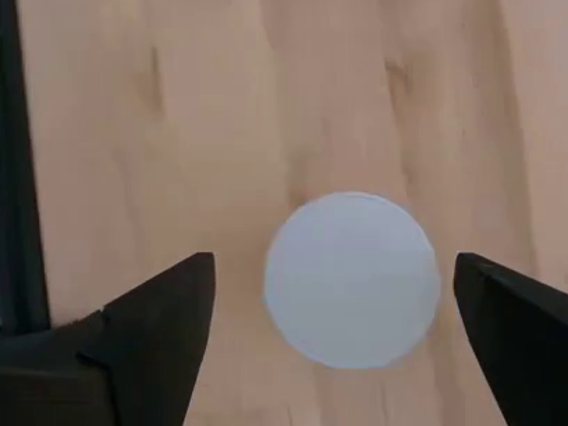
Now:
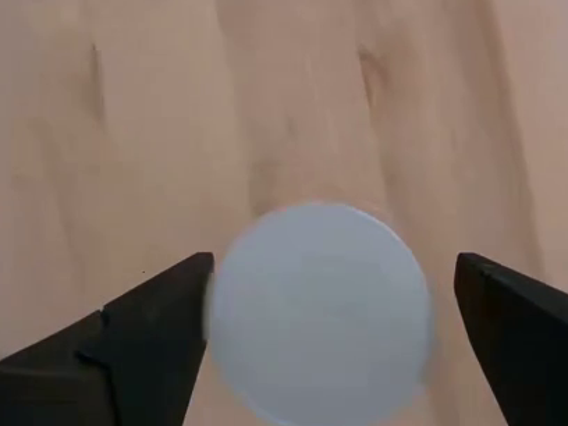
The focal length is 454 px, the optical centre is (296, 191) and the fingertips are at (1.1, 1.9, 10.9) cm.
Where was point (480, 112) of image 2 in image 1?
[490, 118]
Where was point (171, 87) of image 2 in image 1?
[222, 87]
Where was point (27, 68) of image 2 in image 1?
[95, 65]
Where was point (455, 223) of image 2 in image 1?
[464, 213]
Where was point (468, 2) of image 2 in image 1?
[484, 21]
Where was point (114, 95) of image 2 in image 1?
[172, 93]
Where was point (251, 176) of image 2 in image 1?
[288, 168]
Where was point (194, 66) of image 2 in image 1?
[242, 69]
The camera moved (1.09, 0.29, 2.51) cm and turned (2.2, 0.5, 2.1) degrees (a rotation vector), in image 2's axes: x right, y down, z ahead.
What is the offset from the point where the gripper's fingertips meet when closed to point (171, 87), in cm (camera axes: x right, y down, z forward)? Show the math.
In image 1: (222, 87)
Lens distortion: small
Corrected for the turn = (222, 87) rotated by (-2.2, -0.5, -2.1) degrees = (215, 108)
Parallax in x = 215 - 171 = 44 px
Pixels from centre = 215 - 296 = -81 px
Depth = (focal length × move right - pixels from centre × move ahead) / parallax = (454 × 1.09 - (-81) × 2.51) / 44 = (494.86 - (-203.31)) / 44 = 698.17 / 44 = 15.9 cm
Right of the camera = (x - centre x) × depth / focal length = (171 - 296) × 15.9 / 454 = -4.4 cm
Down from the camera = (y - centre y) × depth / focal length = (87 - 191) × 15.9 / 454 = -3.6 cm
Offset = (right, down, depth) - fingertips = (-4.4, -3.6, 15.9) - (1.1, 1.9, 10.9) = (-5.5, -5.5, 5.0) cm
Between the fingers? no
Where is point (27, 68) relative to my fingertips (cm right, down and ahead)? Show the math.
In image 1: (95, 65)
Lens distortion: small
Corrected for the turn = (95, 65) rotated by (-2.2, -0.5, -2.1) degrees = (88, 91)
Parallax in x = 88 - 27 = 61 px
Pixels from centre = 88 - 296 = -208 px
Depth = (focal length × move right - pixels from centre × move ahead) / parallax = (454 × 1.09 - (-208) × 2.51) / 61 = (494.86 - (-522.08)) / 61 = 1016.94 / 61 = 16.7 cm
Right of the camera = (x - centre x) × depth / focal length = (27 - 296) × 16.7 / 454 = -9.9 cm
Down from the camera = (y - centre y) × depth / focal length = (68 - 191) × 16.7 / 454 = -4.5 cm
Offset = (right, down, depth) - fingertips = (-9.9, -4.5, 16.7) - (1.1, 1.9, 10.9) = (-11.0, -6.4, 5.8) cm
Between the fingers? no
